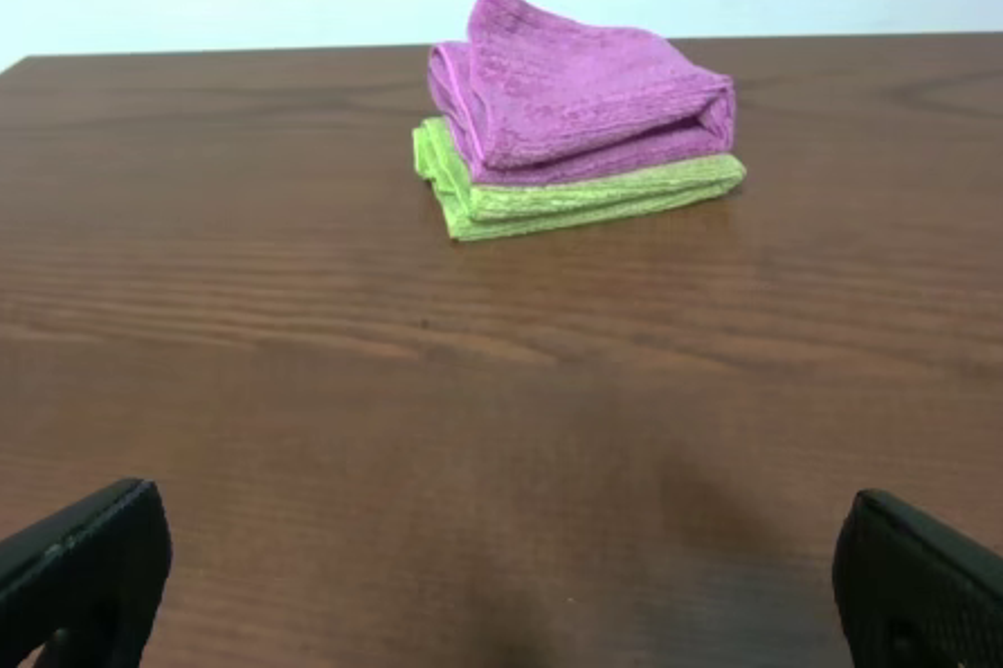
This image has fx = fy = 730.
Give me the longest visible dimension of the purple terry cloth at x=576, y=102.
About 6.3 inches.

What's the distance to the lime yellow-green terry cloth at x=493, y=210 from the camera position?
About 14.6 inches.

Let me know the depth of the purple terry cloth at x=576, y=102.
About 14.5 inches.

